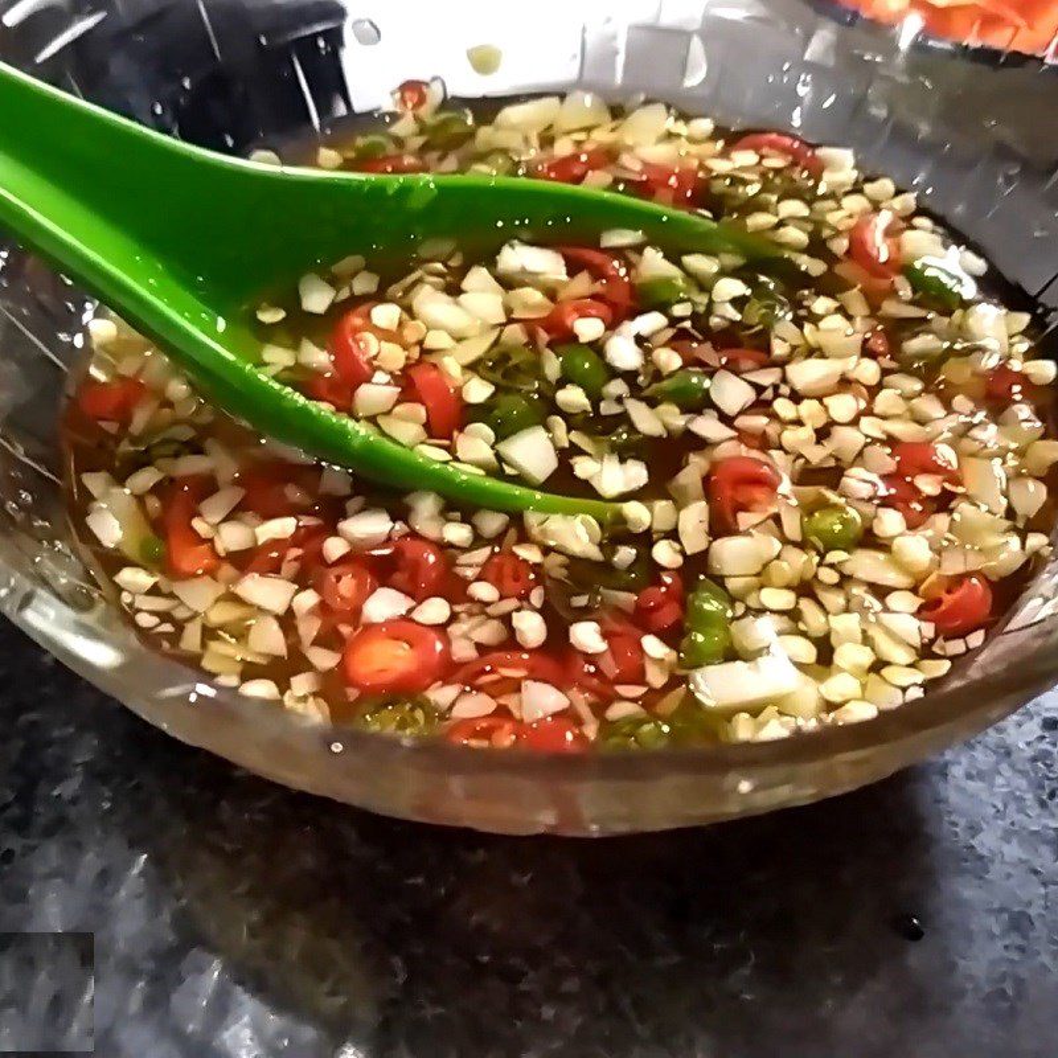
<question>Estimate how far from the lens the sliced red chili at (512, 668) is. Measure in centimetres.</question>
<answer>22.4 cm</answer>
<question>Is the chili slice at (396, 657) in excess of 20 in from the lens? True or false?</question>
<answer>false</answer>
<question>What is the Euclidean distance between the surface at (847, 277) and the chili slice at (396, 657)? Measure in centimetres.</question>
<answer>9.8 cm</answer>
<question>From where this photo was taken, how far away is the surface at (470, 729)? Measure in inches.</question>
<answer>8.5 in</answer>
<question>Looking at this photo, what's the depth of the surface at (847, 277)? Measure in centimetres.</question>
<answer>27.6 cm</answer>
